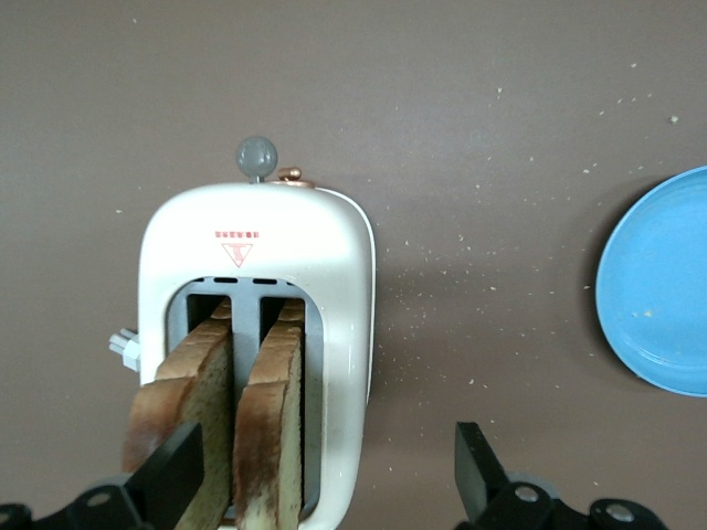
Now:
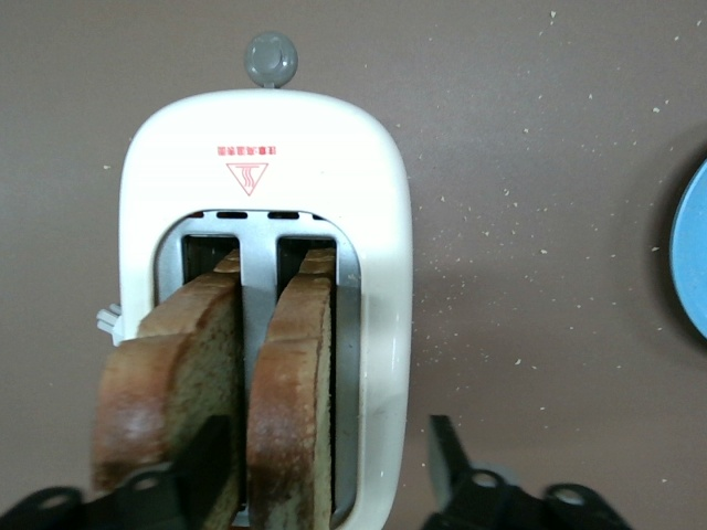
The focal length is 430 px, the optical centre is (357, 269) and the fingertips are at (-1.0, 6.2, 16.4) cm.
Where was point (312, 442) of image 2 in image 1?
[277, 458]
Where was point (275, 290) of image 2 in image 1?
[258, 337]
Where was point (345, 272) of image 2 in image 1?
[311, 323]
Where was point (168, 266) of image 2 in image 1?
[176, 317]
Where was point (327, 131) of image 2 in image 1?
[298, 220]
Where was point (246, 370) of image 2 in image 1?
[236, 397]
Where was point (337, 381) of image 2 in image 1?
[306, 406]
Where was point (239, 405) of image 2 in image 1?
[230, 425]
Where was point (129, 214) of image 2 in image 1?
[147, 278]
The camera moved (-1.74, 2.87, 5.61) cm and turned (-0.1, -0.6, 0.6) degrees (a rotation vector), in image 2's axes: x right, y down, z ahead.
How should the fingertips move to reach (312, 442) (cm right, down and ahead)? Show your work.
Same point in image 1: (277, 458)
Lens distortion: small
Corrected for the turn = (277, 458) rotated by (0.1, 0.6, -0.6) degrees = (284, 458)
Shift in x = 284 − 312 = -28 px
Pixels from centre = 284 − 357 = -73 px
Depth = (focal length × move right − pixels from centre × move ahead) ÷ shift = (430 × (-1.74) − (-73) × 5.61) ÷ (-28) = (-748.2 − (-409.53)) ÷ (-28) = -338.67 ÷ (-28) = 12.1 cm
Right of the camera = (x − centre x) × depth ÷ focal length = (312 − 357) × 12.1 ÷ 430 = -1.3 cm
Down from the camera = (y − centre y) × depth ÷ focal length = (442 − 269) × 12.1 ÷ 430 = 4.9 cm
From the fingertips = (right, down, depth) − fingertips = (-1.3, 4.9, 12.1) − (-1.0, 6.2, 16.4) = (-0.3, -1.3, -4.3) cm
Would the fingertips close on that exact spot? maybe
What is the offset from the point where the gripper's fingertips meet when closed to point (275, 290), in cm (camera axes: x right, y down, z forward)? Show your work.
Same point in image 1: (258, 337)
Lens distortion: small
Corrected for the turn = (258, 337) rotated by (0.1, 0.6, -0.6) degrees = (263, 337)
Shift in y = 337 − 290 = 47 px
Pixels from centre = 337 − 269 = 68 px
Depth = (focal length × move down − pixels from centre × move ahead) ÷ shift = (430 × 2.87 − 68 × 5.61) ÷ 47 = (1234.1 − 381.48) ÷ 47 = 852.62 ÷ 47 = 18.1 cm
Right of the camera = (x − centre x) × depth ÷ focal length = (275 − 357) × 18.1 ÷ 430 = -3.5 cm
Down from the camera = (y − centre y) × depth ÷ focal length = (290 − 269) × 18.1 ÷ 430 = 0.9 cm
From the fingertips = (right, down, depth) − fingertips = (-3.5, 0.9, 18.1) − (-1.0, 6.2, 16.4) = (-2.5, -5.3, 1.7) cm
Would the fingertips close on that exact spot? no
